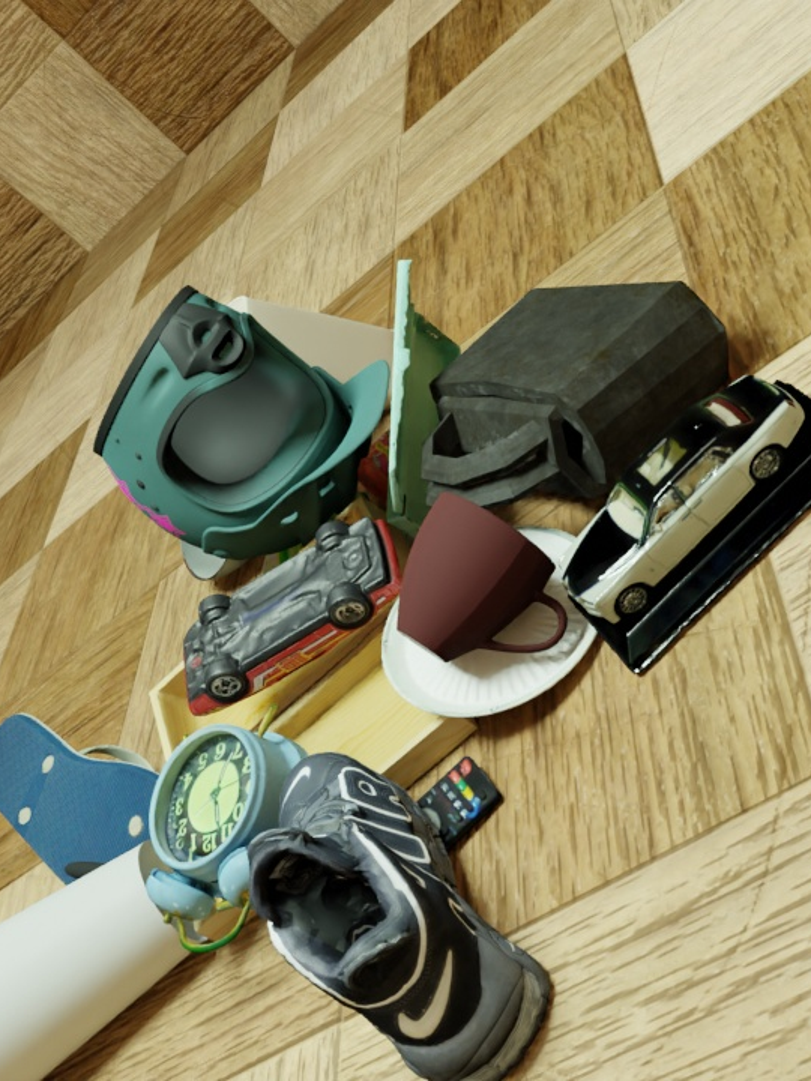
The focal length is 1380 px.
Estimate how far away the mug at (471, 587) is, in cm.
86.3
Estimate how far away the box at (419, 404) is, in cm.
105.3
